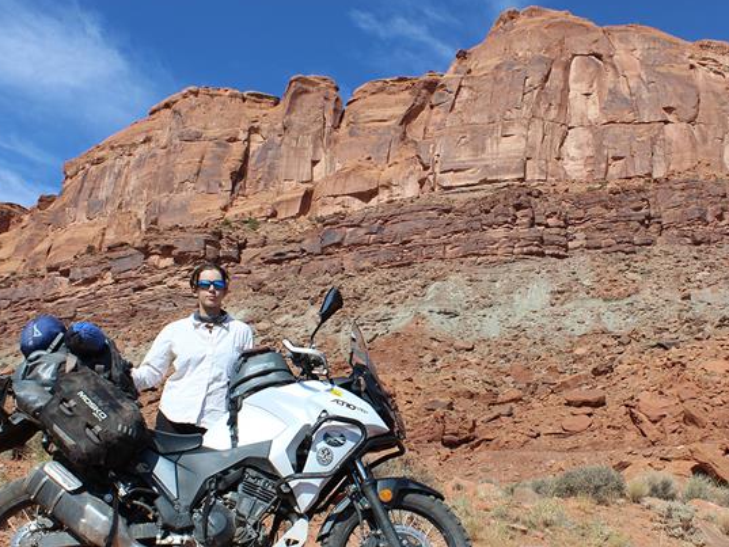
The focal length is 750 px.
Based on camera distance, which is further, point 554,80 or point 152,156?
point 152,156

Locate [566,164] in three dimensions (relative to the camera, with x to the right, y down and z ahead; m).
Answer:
(12.64, -6.77, 46.48)

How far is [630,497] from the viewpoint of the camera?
924 cm

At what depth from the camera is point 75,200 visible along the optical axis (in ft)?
223

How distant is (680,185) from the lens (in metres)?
41.3

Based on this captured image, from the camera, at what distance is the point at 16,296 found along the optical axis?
52.4 m

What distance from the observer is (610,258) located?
3673 cm

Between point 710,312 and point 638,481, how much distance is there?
2333 cm

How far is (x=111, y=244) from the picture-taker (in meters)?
54.4

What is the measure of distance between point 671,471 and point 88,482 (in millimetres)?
10563

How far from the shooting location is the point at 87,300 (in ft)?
158

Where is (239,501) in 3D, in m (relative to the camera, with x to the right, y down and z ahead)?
(-0.63, 1.15, 3.75)

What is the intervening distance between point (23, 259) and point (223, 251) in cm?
2778

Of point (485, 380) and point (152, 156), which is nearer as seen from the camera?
point (485, 380)

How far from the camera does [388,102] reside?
58.6m

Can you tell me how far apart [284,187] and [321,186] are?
375cm

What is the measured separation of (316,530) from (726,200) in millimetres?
38898

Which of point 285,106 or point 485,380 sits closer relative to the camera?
point 485,380

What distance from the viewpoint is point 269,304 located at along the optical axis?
133ft

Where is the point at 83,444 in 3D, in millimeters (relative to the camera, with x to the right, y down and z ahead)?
(-1385, 847, 3737)

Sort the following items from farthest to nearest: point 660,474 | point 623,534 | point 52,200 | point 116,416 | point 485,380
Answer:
point 52,200, point 485,380, point 660,474, point 623,534, point 116,416

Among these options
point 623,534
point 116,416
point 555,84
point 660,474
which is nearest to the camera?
point 116,416

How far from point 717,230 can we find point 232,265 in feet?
92.2
